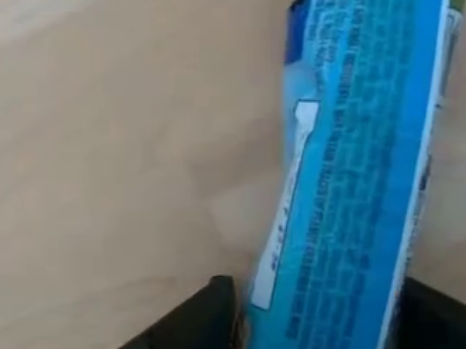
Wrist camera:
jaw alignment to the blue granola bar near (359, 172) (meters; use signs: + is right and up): [+0.007, +0.033]
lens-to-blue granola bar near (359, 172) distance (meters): 0.087
